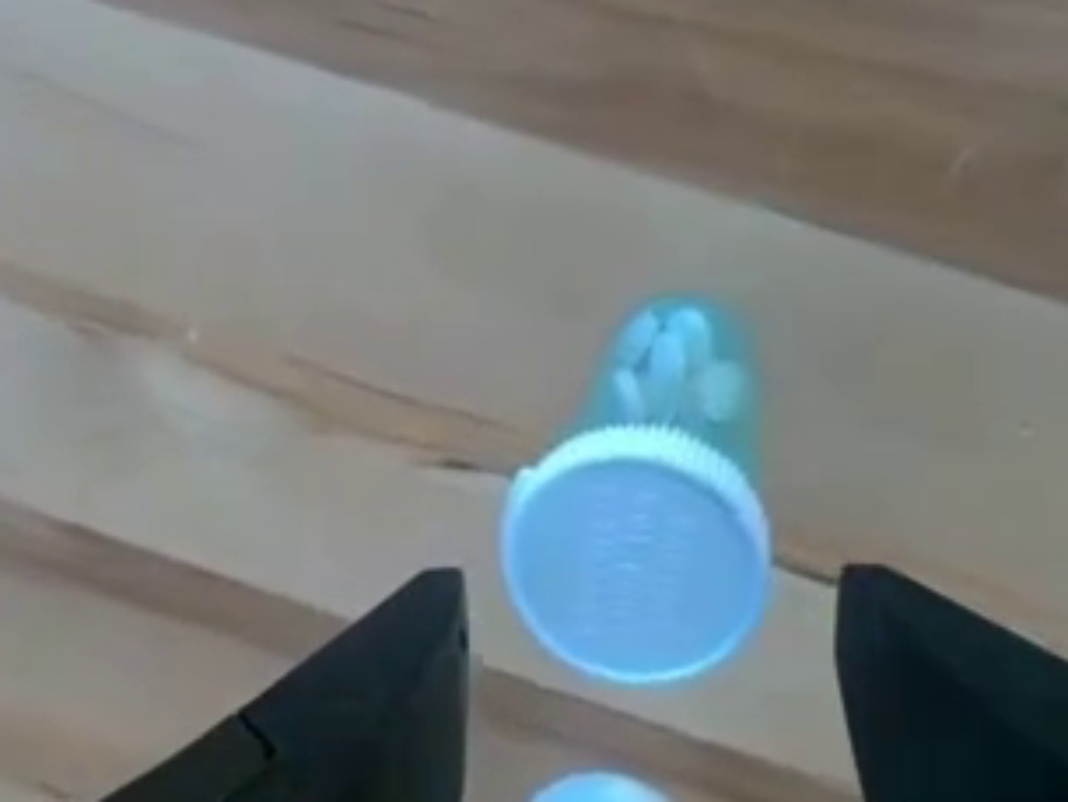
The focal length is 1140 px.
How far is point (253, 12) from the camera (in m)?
0.158
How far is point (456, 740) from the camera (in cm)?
9.7
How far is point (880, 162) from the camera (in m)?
0.151
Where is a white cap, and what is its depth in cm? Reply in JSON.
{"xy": [635, 537], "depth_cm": 10.6}
